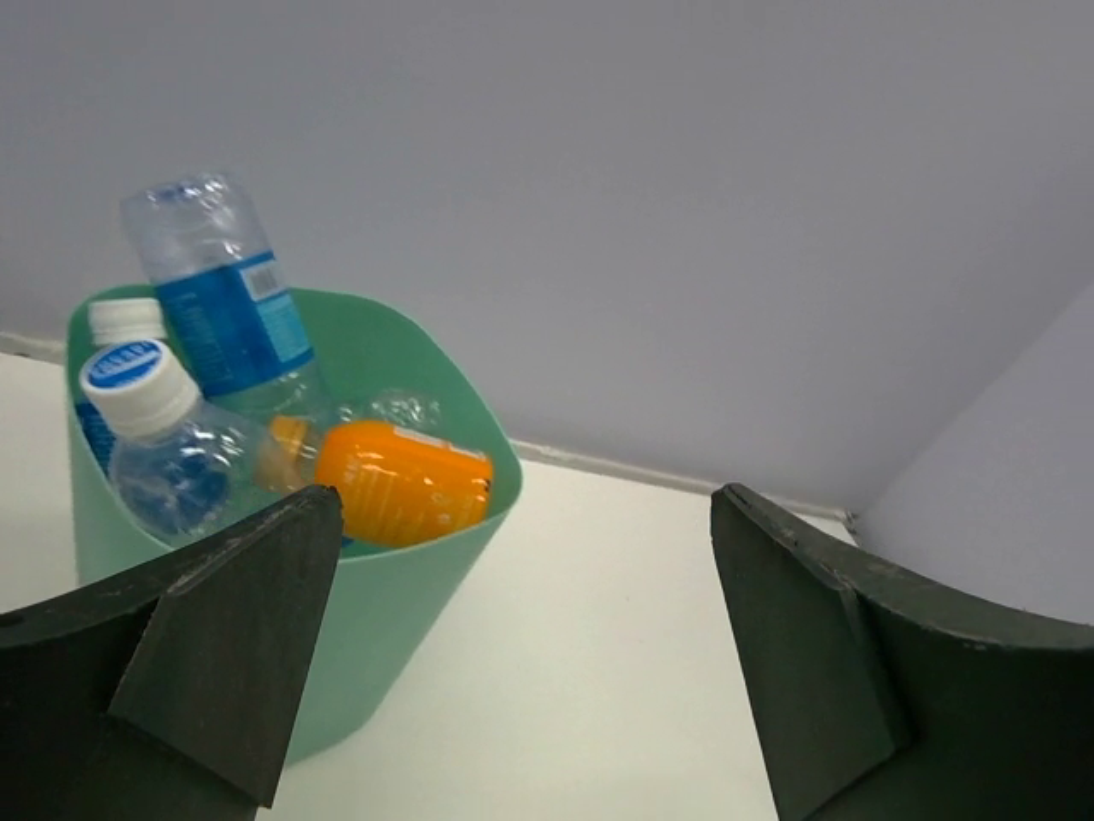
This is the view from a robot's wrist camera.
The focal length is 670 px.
If y counts upward from the bottom of the image, does min(y of the blue-labelled bottle at (x=195, y=231), y of the orange bottle at (x=412, y=488)) equal the y of the blue-labelled bottle at (x=195, y=231)?
no
Which of the orange bottle at (x=412, y=488) or the white cap at (x=142, y=392) would be the wrong answer to 'which is smaller in real life?'
the orange bottle
Could a hand that only just wraps around the blue-labelled bottle at (x=195, y=231) manage to wrap around the white cap at (x=142, y=392)?
yes
If a finger tracing straight across the picture must touch the blue-labelled bottle at (x=195, y=231) before the orange bottle at (x=412, y=488), does it start from the right or left?
left
To place a cup beside the blue-labelled bottle at (x=195, y=231) on the side away from the orange bottle at (x=412, y=488), should it go right or left of the blue-labelled bottle at (x=195, y=231) in the image?
left
